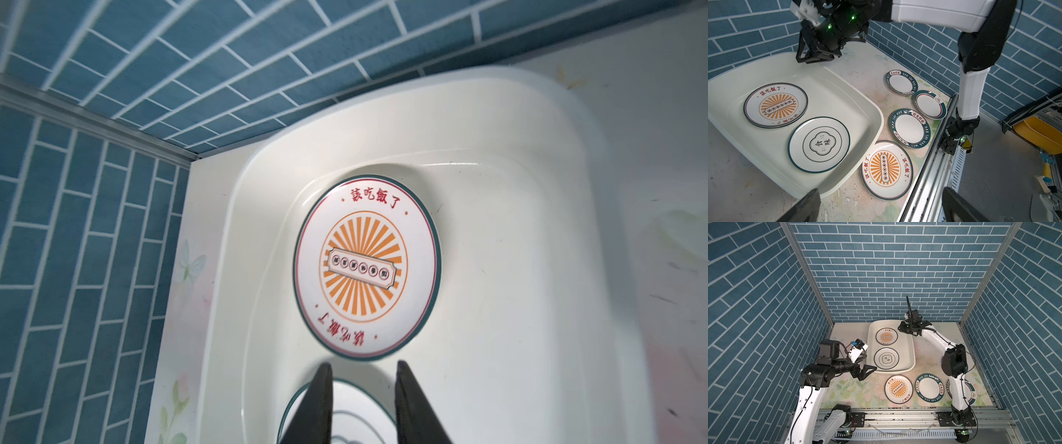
**Question:** how far is the sunburst plate at <367, 264> away from the gripper tips
Round it.
**Answer:** 18 cm

